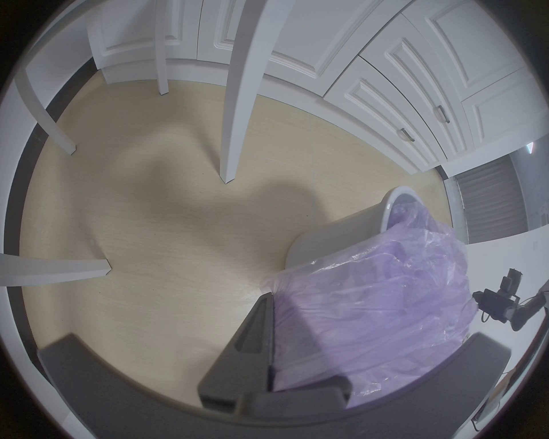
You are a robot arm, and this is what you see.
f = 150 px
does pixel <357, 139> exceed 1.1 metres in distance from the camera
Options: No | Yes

No

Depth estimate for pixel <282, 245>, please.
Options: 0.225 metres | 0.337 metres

0.337 metres

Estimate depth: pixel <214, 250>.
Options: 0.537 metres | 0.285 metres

0.285 metres

